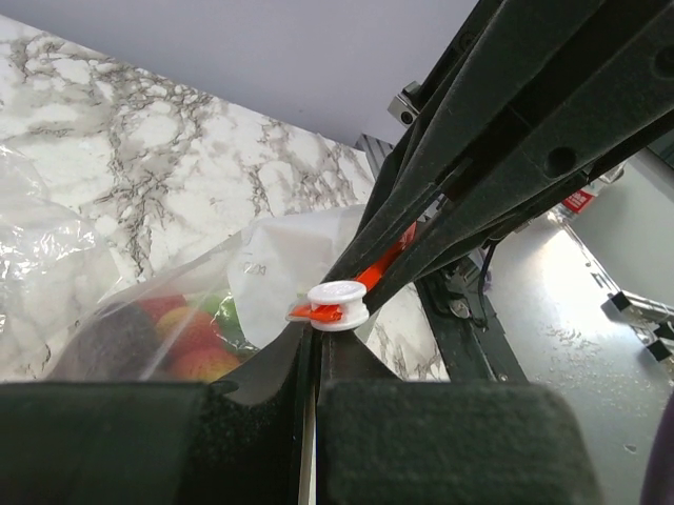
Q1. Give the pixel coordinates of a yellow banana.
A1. not in the image

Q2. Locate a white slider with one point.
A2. (342,304)

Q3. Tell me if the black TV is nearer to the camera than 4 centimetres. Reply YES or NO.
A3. not in this picture

